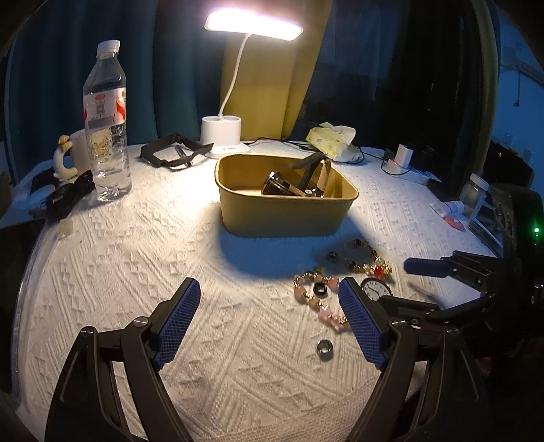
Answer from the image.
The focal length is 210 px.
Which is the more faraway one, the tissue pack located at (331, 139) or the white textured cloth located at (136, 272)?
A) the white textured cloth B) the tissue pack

B) the tissue pack

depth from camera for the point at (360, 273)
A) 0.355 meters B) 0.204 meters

B) 0.204 meters

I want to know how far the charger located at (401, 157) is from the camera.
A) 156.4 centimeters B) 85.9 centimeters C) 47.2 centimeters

C) 47.2 centimeters

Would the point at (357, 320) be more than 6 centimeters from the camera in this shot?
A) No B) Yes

B) Yes

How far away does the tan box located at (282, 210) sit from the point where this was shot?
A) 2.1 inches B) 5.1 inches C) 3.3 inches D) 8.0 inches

D) 8.0 inches

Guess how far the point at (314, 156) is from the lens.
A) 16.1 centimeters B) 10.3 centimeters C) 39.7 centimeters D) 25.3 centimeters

D) 25.3 centimeters

